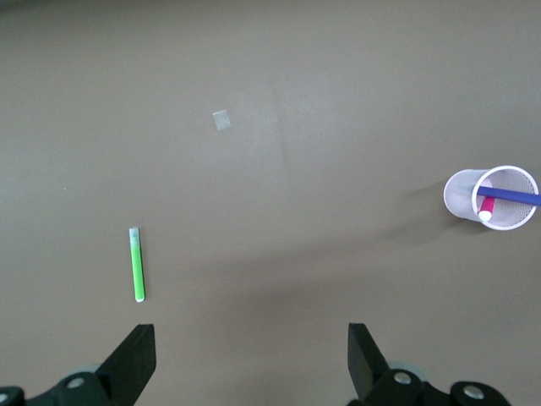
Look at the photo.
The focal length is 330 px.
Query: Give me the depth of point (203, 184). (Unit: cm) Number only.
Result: 54.7
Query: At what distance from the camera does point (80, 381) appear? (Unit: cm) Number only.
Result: 10.3
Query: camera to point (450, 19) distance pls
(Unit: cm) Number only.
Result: 50.0
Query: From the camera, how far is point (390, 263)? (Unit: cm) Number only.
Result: 54.9
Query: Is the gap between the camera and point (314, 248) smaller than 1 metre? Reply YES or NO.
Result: YES
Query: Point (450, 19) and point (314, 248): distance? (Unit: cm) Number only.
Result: 41.6
